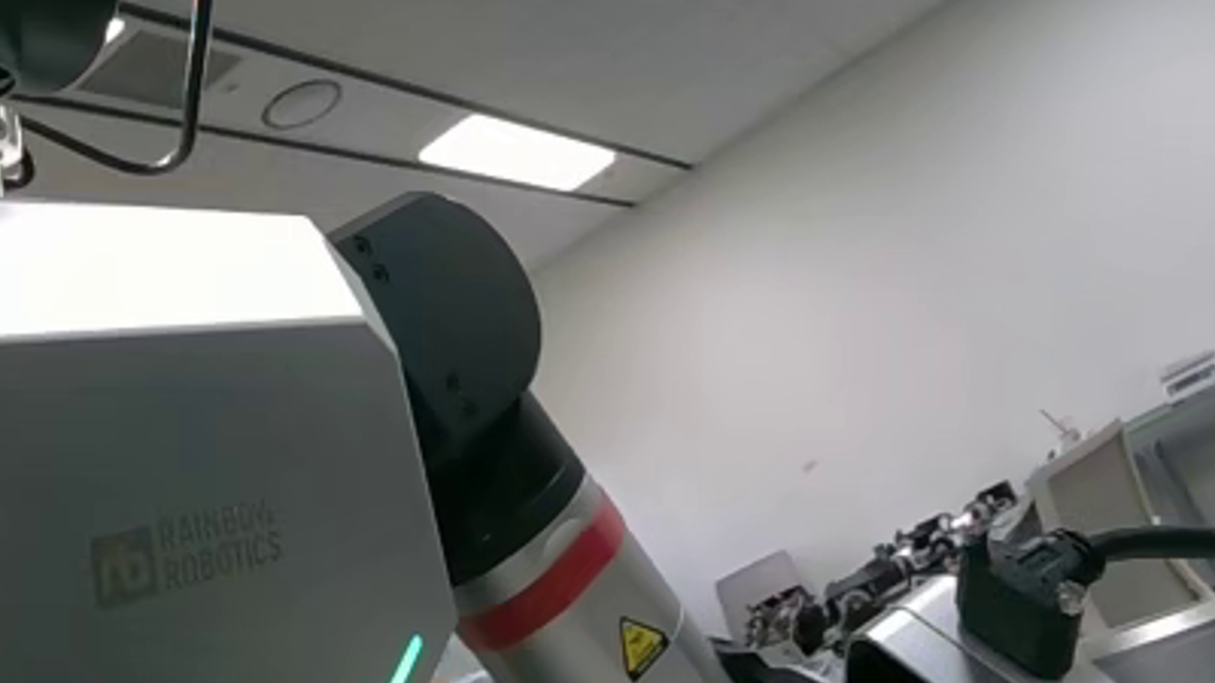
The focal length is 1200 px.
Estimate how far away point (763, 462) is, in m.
5.61
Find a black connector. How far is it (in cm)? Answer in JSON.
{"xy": [1031, 605], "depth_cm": 18.0}
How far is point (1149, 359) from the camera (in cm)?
471.8
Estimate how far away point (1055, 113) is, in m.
5.03
